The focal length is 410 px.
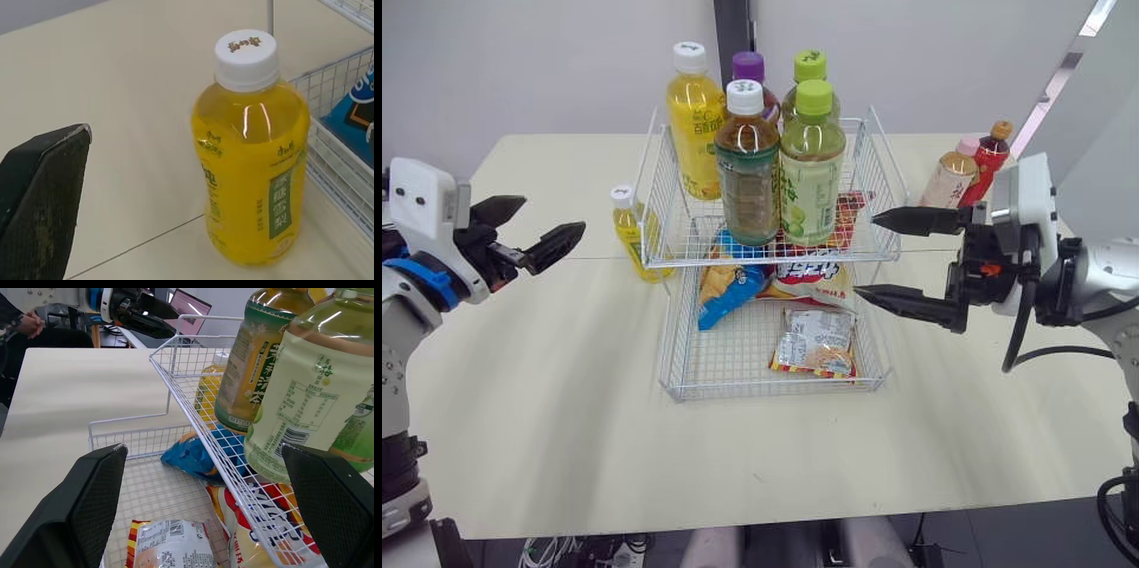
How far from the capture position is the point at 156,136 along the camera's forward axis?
368 millimetres

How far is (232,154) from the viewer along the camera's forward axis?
0.659ft

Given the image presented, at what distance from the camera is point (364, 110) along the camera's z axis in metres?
0.277

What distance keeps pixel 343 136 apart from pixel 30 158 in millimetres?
268

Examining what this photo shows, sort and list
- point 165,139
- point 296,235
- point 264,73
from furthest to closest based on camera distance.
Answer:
point 165,139
point 296,235
point 264,73

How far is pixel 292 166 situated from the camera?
0.209 meters

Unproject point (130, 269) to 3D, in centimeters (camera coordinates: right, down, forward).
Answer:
(-3.8, 8.6, 28.6)

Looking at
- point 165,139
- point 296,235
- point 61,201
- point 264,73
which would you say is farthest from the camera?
point 165,139

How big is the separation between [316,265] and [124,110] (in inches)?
8.69

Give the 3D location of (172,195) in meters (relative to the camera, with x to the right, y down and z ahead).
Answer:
(-0.011, 0.042, 0.323)

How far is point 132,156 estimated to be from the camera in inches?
14.04

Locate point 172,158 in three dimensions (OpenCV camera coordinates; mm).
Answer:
(-12, 15, 348)

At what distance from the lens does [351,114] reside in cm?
29.1

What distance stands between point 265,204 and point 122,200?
0.139 m

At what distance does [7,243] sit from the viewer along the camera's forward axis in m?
0.062

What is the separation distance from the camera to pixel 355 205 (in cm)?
28.8

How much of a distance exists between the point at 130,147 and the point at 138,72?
0.361ft

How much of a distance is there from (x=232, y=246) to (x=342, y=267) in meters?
0.073

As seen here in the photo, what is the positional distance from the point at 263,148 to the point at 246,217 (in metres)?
0.054

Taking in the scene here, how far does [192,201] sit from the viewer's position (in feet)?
1.040

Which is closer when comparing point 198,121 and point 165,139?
point 198,121

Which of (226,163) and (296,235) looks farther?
(296,235)

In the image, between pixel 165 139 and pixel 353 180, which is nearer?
pixel 353 180
